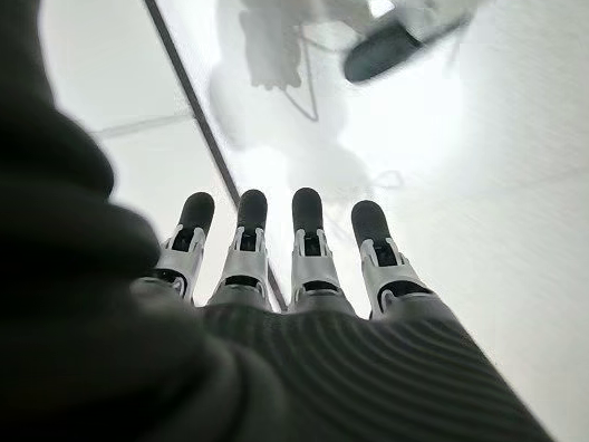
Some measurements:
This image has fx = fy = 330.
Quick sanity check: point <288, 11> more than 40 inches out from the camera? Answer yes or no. no
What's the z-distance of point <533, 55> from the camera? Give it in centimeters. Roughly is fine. Estimated at 50 centimeters.
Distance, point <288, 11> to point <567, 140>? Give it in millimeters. approx 459 millimeters
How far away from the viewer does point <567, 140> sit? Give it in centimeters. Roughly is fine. Its depth is about 54 centimeters.
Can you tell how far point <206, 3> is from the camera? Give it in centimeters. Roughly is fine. Somewhere near 52 centimeters.
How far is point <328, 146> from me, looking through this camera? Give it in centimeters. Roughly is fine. Around 59 centimeters.
